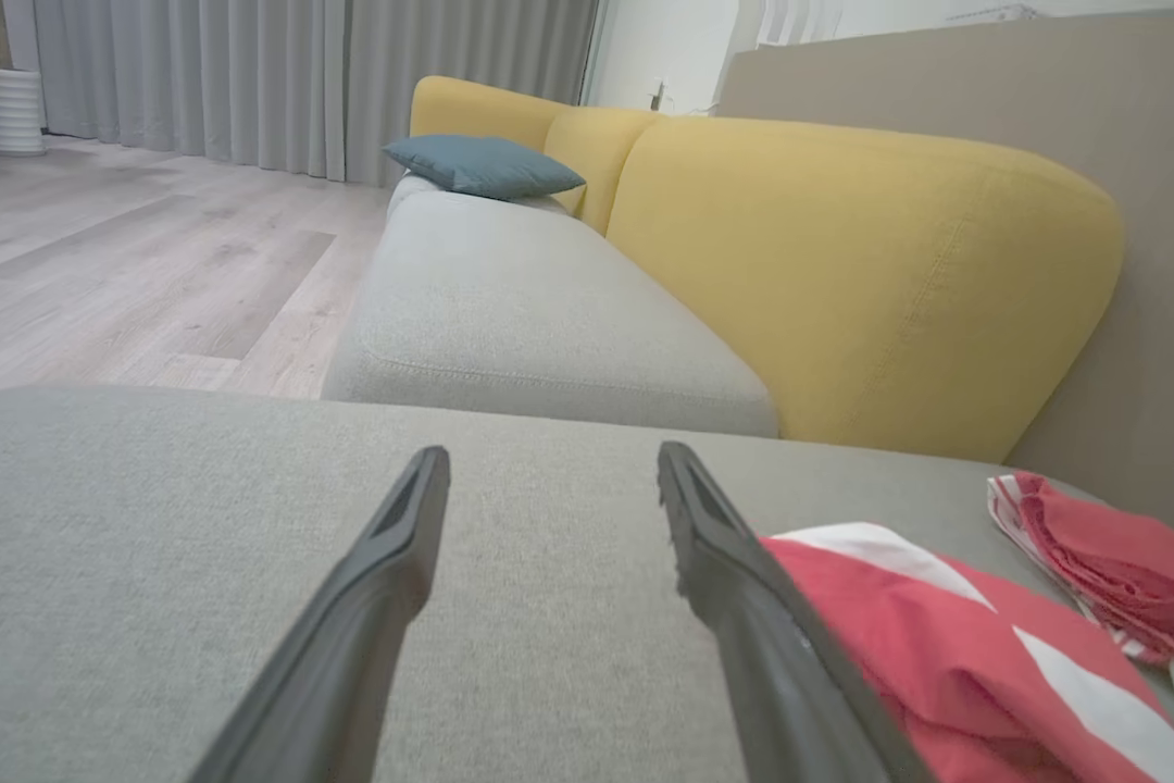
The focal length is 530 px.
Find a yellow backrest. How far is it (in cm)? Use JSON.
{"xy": [890, 259], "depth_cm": 59.8}
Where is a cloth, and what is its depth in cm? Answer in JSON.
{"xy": [1011, 688], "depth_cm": 16.8}
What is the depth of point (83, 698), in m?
0.178
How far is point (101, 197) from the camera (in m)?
1.995
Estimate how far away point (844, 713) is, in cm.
5.5
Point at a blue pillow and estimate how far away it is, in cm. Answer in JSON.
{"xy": [489, 166], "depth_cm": 154.2}
